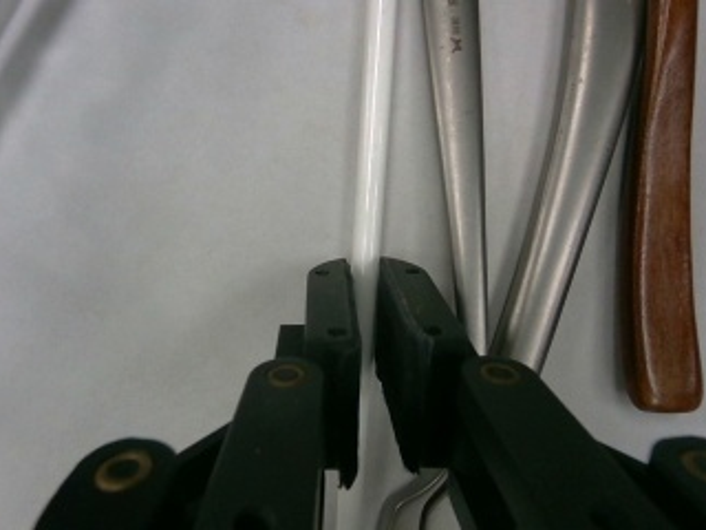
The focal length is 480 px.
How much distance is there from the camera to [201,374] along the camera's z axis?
0.109m

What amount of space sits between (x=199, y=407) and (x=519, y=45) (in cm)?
11.3

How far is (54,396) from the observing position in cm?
10.7

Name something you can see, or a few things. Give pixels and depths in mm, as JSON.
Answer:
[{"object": "brown wooden handle", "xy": [662, 210], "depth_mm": 108}, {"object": "white chopstick", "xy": [376, 144], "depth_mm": 112}]

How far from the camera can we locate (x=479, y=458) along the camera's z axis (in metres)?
0.063

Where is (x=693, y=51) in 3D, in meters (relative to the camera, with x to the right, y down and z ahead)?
(0.073, -0.046, 0.107)

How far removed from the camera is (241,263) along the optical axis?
0.360 ft

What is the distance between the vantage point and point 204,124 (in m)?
0.110

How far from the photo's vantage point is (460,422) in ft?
0.232

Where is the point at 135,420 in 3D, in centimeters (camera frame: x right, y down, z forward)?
(-5.0, 3.6, 10.8)

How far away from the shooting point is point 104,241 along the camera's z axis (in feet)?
0.355

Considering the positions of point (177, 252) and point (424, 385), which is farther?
point (177, 252)

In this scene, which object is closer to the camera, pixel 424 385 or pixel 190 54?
pixel 424 385

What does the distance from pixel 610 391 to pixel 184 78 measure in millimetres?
123

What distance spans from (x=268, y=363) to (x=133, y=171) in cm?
6.7

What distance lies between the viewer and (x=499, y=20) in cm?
11.5
